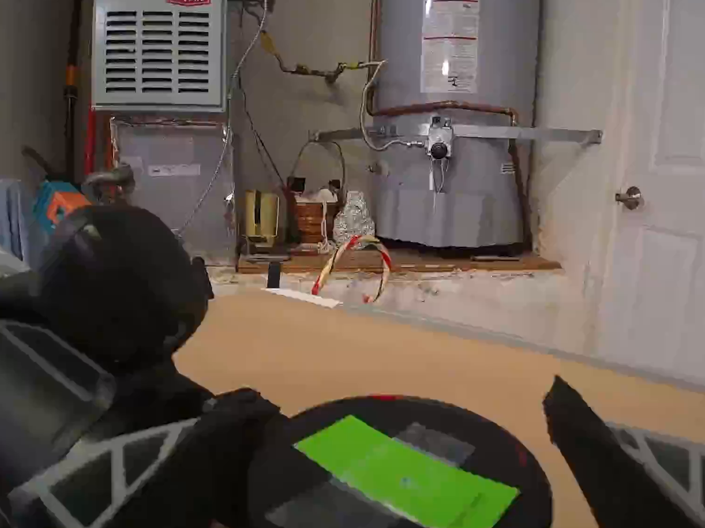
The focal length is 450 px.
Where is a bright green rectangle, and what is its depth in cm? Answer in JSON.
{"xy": [458, 503], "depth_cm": 9.4}
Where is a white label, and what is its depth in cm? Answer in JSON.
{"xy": [154, 168], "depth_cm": 133.7}
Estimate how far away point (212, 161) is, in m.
1.38
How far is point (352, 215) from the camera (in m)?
1.68
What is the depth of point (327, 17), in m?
1.83
